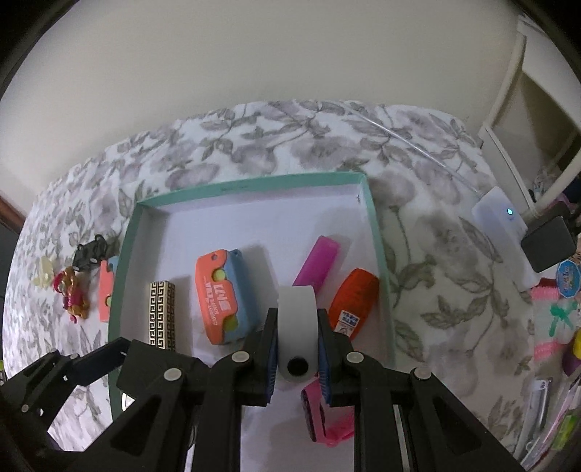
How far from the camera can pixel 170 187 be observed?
8.96 inches

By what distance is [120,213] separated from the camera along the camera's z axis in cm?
22.8

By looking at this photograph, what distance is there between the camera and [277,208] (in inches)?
7.83

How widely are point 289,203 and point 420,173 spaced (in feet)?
0.49

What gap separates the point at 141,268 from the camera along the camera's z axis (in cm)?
18.9

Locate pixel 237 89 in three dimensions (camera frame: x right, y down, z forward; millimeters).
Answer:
(-88, -258, 267)

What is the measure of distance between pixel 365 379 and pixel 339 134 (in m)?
0.26

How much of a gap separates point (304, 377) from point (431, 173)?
0.24 m

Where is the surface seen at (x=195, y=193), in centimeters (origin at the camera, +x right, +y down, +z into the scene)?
(-9.4, -6.0, 19.2)

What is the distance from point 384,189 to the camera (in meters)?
0.20

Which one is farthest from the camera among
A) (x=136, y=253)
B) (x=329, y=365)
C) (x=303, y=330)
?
(x=136, y=253)

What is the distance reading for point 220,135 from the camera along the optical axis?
257 mm

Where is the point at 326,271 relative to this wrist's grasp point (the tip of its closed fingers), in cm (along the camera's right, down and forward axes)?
(2.3, -2.5, 3.8)

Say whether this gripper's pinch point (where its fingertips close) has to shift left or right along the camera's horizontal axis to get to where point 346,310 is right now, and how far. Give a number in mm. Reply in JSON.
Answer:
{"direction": "right", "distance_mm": 33}

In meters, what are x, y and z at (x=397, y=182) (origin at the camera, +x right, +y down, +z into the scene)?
(0.106, -0.075, 0.203)

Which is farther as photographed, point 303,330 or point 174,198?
point 174,198

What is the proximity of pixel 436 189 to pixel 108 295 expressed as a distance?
0.36m

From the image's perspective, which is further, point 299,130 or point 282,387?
point 299,130

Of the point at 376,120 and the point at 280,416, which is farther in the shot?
the point at 376,120

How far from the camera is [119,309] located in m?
0.16

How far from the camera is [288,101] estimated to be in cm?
27.5

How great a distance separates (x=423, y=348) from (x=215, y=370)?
0.507ft

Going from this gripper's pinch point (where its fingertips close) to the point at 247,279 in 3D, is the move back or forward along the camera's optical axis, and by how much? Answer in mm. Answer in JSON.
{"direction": "forward", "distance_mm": 36}

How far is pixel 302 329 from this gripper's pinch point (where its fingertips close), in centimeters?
3.0

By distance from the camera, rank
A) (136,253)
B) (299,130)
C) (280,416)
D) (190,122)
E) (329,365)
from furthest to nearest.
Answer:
(190,122)
(299,130)
(136,253)
(280,416)
(329,365)

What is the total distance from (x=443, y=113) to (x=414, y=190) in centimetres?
21.6

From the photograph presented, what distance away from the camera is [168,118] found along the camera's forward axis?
298 mm
